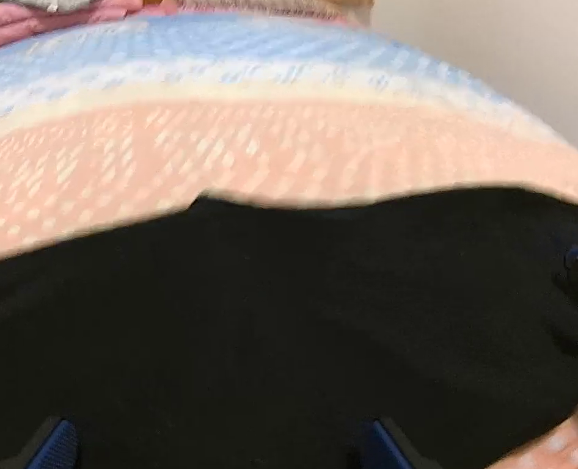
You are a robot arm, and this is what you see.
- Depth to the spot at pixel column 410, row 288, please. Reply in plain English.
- By my estimate, the spot at pixel column 410, row 288 is 169 millimetres from the camera.
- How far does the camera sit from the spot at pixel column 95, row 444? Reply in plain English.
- The range from the camera to the spot at pixel column 95, row 444 is 87 millimetres.
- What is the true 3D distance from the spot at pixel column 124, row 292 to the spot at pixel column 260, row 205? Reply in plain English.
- The Euclidean distance from the spot at pixel column 124, row 292 to the spot at pixel column 260, row 205 measures 86 millimetres.
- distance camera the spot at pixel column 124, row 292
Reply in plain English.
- The range from the camera to the spot at pixel column 124, row 292 is 134 millimetres.
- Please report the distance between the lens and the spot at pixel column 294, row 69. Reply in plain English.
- The image puts the spot at pixel column 294, row 69 at a depth of 509 millimetres.
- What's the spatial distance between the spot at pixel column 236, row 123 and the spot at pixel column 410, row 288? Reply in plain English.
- The Euclidean distance from the spot at pixel column 236, row 123 to the spot at pixel column 410, row 288 measures 216 millimetres.
